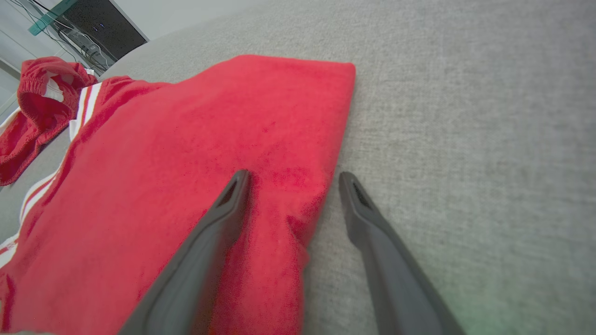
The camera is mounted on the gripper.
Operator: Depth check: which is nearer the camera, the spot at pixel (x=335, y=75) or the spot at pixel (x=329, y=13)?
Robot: The spot at pixel (x=335, y=75).
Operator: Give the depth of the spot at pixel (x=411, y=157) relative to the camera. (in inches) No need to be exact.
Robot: 4 in.
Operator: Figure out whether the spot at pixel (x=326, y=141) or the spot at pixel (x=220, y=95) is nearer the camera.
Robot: The spot at pixel (x=326, y=141).
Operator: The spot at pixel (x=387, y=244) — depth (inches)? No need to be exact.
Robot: 3 in.
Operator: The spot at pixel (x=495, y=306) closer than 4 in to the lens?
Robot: Yes.
